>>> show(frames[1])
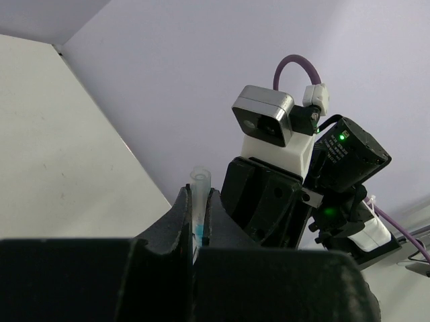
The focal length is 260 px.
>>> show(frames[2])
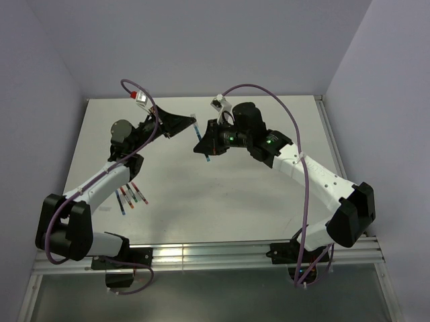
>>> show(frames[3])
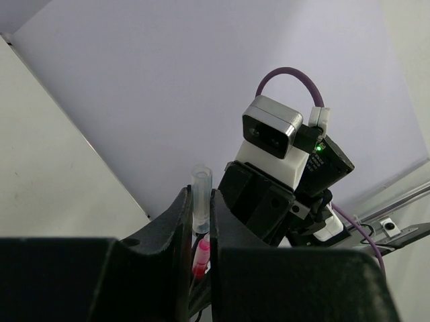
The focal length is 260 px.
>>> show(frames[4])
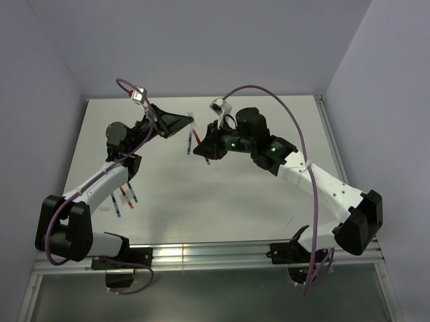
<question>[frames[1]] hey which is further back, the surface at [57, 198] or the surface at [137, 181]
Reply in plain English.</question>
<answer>Looks like the surface at [137, 181].</answer>
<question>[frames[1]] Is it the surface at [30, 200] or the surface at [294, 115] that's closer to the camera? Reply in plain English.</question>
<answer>The surface at [294, 115], it seems.</answer>
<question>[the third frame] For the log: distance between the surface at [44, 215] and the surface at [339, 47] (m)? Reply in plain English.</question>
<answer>Just about 0.822 m.</answer>
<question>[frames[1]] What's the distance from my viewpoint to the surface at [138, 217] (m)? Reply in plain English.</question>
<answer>About 0.640 m.</answer>
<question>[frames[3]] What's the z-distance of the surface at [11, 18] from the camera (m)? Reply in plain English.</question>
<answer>About 0.652 m from the camera.</answer>
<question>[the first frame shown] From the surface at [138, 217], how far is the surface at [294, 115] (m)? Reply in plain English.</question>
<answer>Looks like 0.540 m.</answer>
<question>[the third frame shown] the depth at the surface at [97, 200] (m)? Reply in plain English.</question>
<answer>Its depth is about 0.640 m.</answer>
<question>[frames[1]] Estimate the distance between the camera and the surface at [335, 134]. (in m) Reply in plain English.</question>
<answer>Around 0.243 m.</answer>
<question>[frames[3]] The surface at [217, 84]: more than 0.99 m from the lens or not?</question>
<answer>No.</answer>
